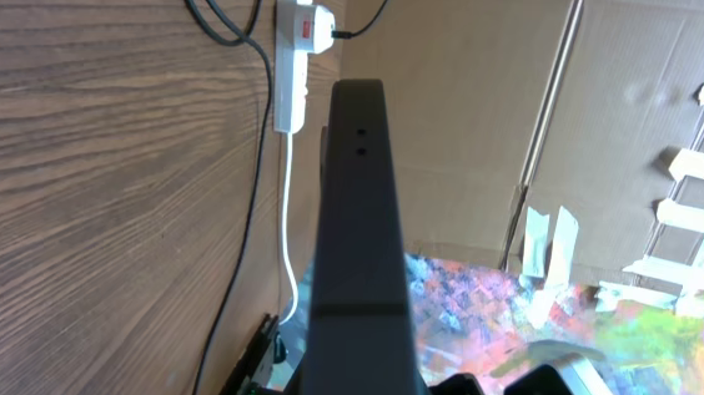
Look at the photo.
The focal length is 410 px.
In terms of distance to the camera, which is greater: point <492, 87> or point <519, 319>? point <519, 319>
distance camera point <261, 167>
Roughly is fine. Spell it out. four hundred ninety-six millimetres
Next, the distance between point <174, 261> and point <492, 87>. Roughly is fine. Spell it out. seven hundred sixteen millimetres
Tell me the distance between the camera and point <611, 368>. Roughly is fine. Spell it out. one thousand thirteen millimetres
Point <519, 319> is how far from point <521, 214>? Roughly is fine. Spell it out. two hundred ninety-one millimetres
